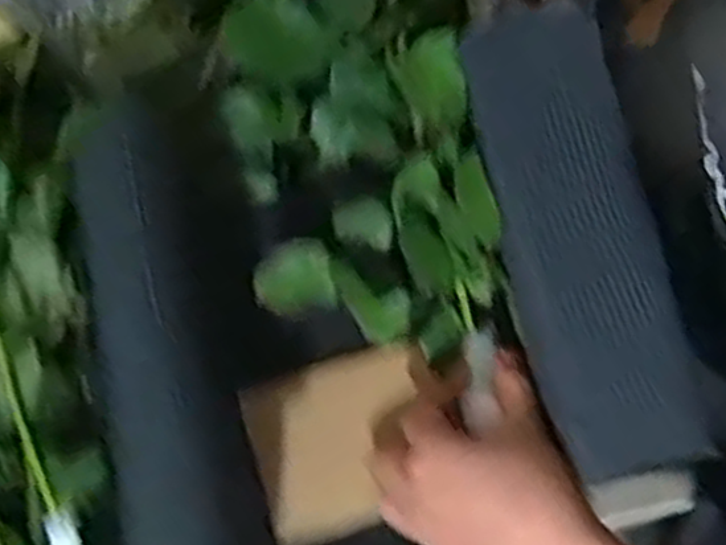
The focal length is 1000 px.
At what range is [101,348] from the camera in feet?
1.887

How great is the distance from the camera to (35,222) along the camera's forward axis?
591 mm

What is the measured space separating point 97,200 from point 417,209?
0.593 feet

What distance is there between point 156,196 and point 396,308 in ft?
0.528

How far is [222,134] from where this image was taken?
2.042 feet

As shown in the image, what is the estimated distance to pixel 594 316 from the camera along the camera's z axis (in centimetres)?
41.0

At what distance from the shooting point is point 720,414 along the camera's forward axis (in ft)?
1.250

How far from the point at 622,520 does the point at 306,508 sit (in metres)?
0.170

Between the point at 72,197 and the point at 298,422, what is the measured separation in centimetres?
17.4

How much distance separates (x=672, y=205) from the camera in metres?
0.489

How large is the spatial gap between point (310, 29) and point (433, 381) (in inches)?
7.80

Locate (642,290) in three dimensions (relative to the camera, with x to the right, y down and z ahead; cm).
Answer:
(11.7, 0.7, 41.0)

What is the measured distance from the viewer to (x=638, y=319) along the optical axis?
0.407 m

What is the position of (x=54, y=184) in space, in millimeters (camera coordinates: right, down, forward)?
(-156, -44, 576)

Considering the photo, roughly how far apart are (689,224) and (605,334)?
0.364 feet

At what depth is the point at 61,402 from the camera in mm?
555

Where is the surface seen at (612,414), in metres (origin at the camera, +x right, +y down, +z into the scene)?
(0.101, 0.058, 0.395)

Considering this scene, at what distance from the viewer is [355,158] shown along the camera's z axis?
1.928 ft
